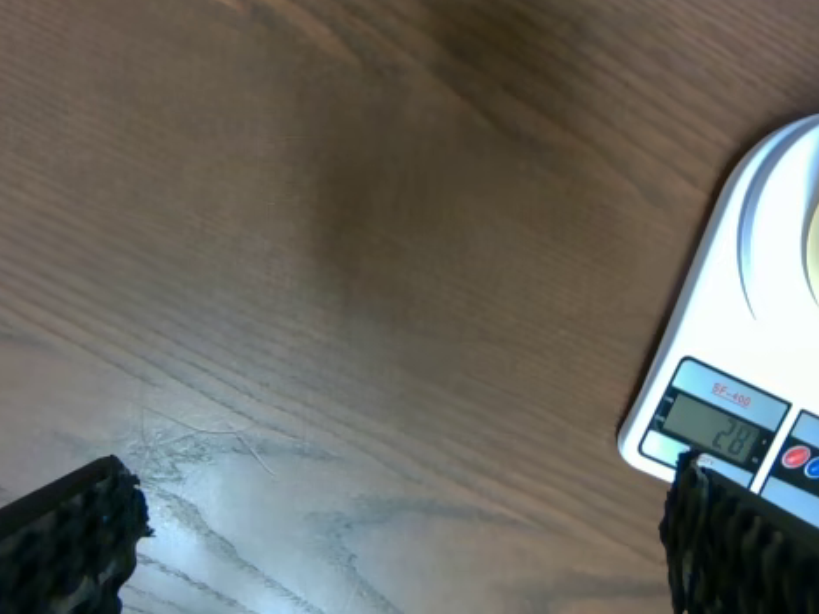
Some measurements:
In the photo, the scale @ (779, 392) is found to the right of the gripper.
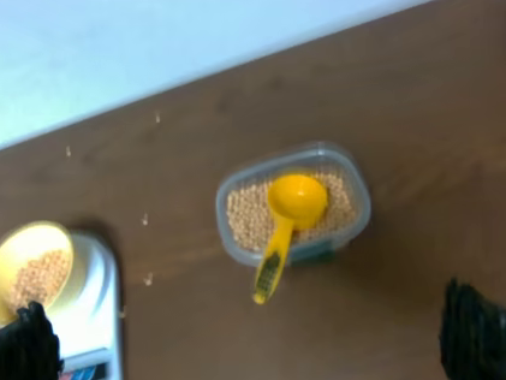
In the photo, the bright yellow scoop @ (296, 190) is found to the right of the gripper.
